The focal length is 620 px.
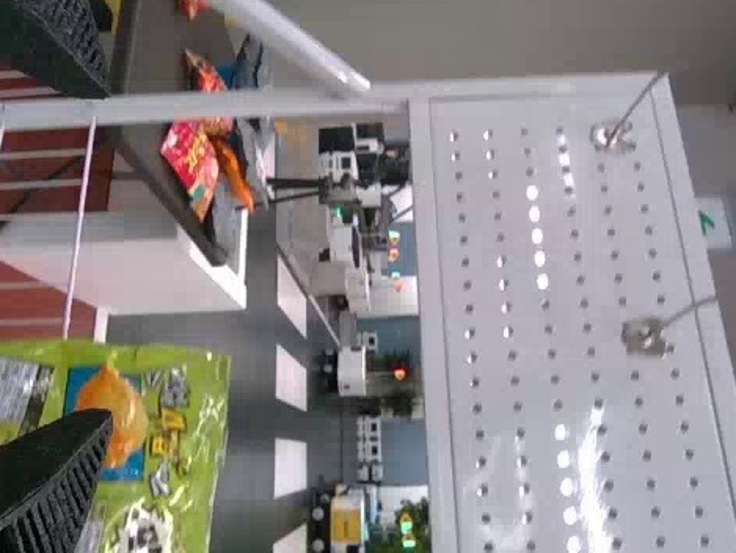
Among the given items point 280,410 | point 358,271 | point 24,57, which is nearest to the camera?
point 24,57

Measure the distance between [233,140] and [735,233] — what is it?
2037mm

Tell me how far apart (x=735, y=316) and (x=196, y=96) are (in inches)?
102.81

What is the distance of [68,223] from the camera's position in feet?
5.935

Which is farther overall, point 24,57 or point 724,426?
point 724,426

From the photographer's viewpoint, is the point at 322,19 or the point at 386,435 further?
the point at 386,435

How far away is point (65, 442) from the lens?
0.452ft

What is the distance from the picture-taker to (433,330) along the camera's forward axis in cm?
40.6

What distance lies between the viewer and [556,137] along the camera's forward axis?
0.441 meters

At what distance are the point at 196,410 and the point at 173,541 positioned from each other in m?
0.076

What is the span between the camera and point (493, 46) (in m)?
2.114

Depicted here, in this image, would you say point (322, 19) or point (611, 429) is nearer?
point (611, 429)

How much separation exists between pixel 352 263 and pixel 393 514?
3.123 m

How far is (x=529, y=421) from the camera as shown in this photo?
15.27 inches

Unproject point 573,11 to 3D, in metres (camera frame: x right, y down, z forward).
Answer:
(0.666, -0.860, 1.973)

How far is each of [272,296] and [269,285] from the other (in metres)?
0.112

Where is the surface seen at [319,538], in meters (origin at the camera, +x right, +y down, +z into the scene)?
(-0.561, 3.001, 7.192)

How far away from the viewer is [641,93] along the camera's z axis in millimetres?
448

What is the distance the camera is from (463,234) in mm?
424

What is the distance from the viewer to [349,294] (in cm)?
784.2

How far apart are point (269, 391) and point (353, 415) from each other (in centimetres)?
294.6

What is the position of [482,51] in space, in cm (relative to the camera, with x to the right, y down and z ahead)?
(40.0, -79.1, 213.8)

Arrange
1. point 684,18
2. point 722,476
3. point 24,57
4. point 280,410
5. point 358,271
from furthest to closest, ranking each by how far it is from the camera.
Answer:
point 358,271, point 280,410, point 684,18, point 722,476, point 24,57
